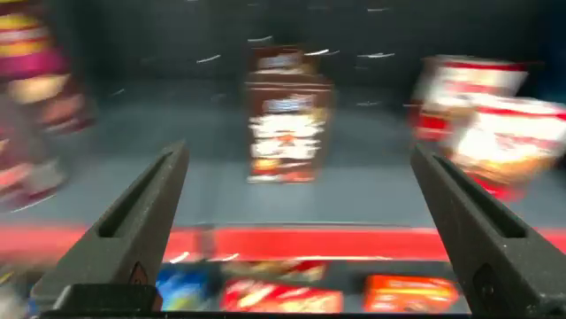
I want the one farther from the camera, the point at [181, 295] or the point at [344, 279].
The point at [344, 279]
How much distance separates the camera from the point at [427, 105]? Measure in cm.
~42.5 centimeters
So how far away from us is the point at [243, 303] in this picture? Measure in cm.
~52.8 centimeters
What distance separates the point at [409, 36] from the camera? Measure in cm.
~44.8 centimeters
